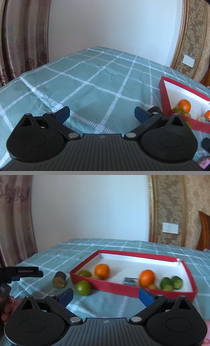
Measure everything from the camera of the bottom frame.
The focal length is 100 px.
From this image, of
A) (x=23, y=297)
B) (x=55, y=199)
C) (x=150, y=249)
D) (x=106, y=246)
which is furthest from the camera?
(x=55, y=199)

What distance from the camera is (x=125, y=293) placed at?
0.20 meters

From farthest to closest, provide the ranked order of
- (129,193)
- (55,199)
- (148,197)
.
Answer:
(55,199) > (129,193) > (148,197)

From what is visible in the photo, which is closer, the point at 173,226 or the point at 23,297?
the point at 23,297

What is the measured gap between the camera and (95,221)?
2.828 ft

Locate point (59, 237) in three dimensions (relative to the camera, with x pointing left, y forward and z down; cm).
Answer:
(44.9, 94.1, -23.1)

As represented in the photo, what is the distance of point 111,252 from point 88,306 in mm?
227

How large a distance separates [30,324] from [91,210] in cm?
92.2

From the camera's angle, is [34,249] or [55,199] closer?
[55,199]

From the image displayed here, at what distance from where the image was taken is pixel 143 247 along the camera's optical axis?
1.664 feet

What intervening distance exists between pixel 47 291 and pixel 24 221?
3.418ft

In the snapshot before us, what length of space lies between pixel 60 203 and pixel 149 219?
2.643 feet

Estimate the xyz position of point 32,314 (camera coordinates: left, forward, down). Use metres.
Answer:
(0.049, 0.050, 0.036)

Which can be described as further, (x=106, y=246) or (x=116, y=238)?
(x=116, y=238)

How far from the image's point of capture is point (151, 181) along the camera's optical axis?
1.935 feet

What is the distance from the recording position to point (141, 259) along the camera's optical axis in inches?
13.26

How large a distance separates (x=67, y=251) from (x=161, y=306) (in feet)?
1.66

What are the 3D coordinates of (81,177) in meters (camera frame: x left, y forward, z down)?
(0.221, 0.711, -0.763)

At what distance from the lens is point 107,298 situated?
0.665 ft

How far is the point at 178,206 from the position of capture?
644mm

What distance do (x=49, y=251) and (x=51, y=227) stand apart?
1.693 feet

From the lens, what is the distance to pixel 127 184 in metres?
0.71

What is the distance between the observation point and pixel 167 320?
0.157ft
